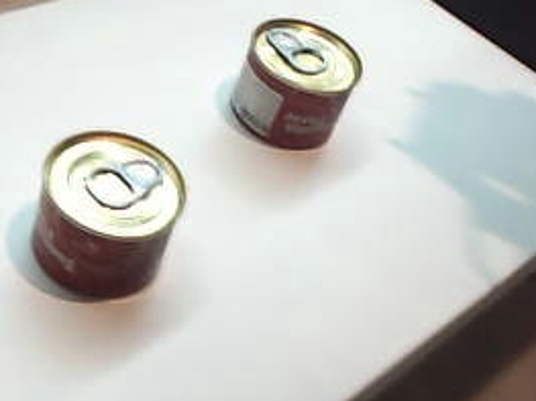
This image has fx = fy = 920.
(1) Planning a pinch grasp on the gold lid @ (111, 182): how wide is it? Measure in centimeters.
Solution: Around 5.3 cm, I'd say.
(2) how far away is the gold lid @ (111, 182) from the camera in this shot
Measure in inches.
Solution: It's roughly 13.4 in from the lens.
